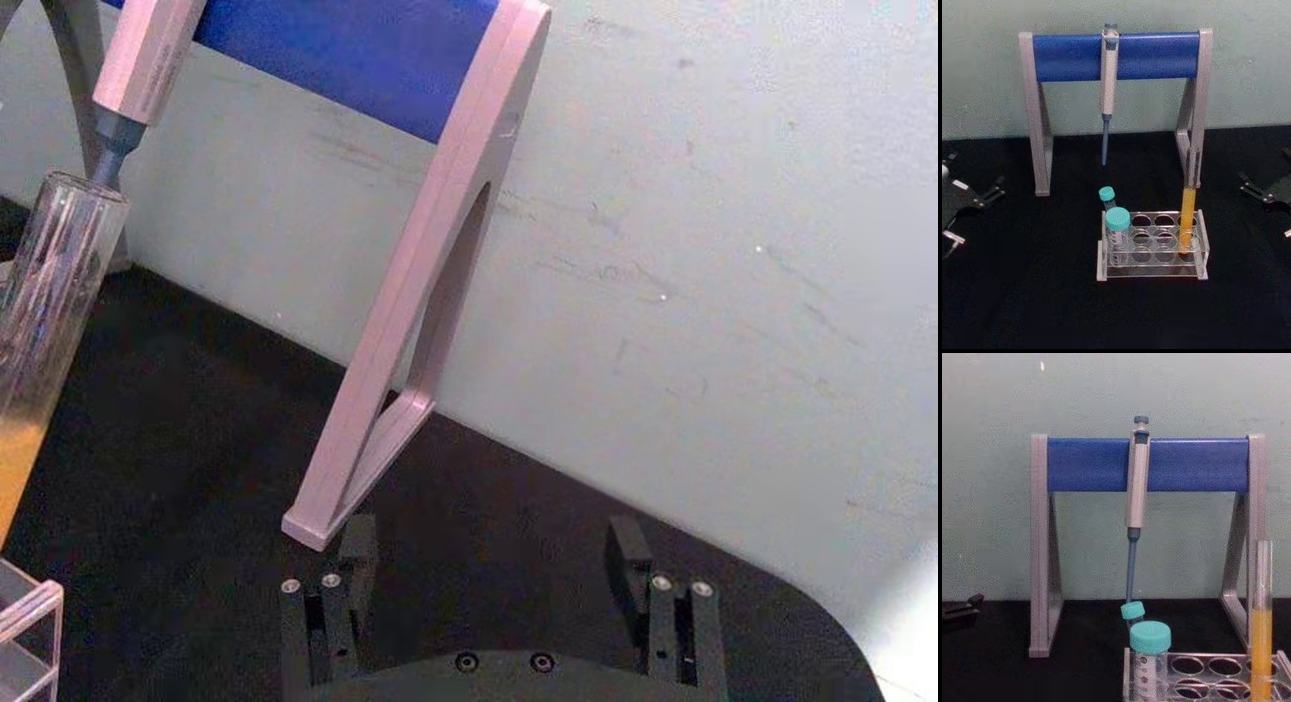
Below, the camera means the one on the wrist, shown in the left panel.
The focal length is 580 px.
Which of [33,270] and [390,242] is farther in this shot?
[390,242]

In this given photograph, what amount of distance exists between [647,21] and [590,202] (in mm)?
107

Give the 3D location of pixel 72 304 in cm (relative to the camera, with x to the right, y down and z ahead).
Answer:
(-9.1, -1.1, 13.2)

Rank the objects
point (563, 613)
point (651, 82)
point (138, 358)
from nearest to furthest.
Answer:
point (563, 613), point (651, 82), point (138, 358)

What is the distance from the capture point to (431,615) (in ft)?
0.947

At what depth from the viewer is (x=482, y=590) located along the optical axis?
31.4 centimetres

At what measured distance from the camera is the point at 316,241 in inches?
17.44

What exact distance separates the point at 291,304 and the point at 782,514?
1.323 ft

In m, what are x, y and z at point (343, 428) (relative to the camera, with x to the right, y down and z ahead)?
(-0.060, 0.038, 0.286)

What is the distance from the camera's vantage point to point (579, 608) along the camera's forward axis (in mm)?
328

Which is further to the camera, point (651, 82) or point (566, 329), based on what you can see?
point (566, 329)

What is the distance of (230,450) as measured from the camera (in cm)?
33.8

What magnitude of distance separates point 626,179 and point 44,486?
0.363 meters

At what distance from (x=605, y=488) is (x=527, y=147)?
0.256m

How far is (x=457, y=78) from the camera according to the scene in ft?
0.835

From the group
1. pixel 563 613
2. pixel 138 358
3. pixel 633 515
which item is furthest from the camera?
pixel 633 515

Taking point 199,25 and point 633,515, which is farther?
point 633,515

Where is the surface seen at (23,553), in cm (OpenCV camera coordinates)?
(-19.0, 8.7, 24.6)

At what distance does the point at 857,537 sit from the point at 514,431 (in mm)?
252

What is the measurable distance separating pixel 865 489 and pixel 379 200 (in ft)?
1.291

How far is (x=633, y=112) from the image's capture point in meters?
0.353

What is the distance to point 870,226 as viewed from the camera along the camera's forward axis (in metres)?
0.339

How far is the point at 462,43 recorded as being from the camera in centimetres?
25.2
